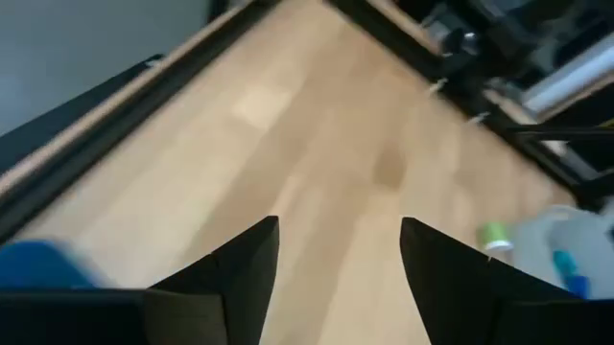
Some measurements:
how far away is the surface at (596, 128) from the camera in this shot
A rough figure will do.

57 cm

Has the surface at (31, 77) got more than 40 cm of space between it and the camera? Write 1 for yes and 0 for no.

1

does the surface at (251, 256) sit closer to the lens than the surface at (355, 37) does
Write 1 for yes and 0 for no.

1

